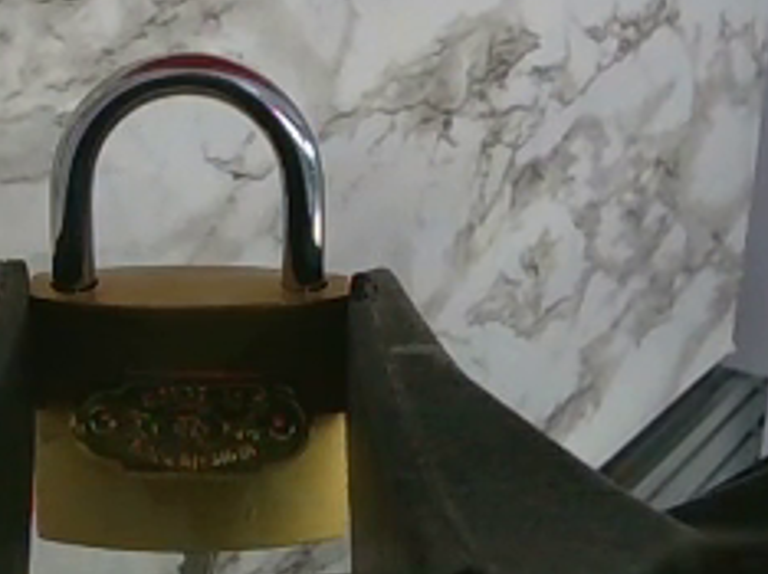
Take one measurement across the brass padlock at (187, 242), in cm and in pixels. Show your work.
True span ≈ 5.6 cm
Edge pixels: (187, 57), (187, 549)
Apparent span = 549 - 57 = 492 px
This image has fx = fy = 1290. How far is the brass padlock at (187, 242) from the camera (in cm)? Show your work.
Distance = focal length × true span / apparent span = 1290 × 5.6 / 492 = 14.7 cm
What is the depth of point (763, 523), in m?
0.201
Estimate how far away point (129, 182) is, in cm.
29.3
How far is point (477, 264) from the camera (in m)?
0.448
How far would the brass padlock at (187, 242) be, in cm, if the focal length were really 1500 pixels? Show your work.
Distance = focal length × true span / apparent span = 1500 × 5.6 / 492 = 17.1 cm
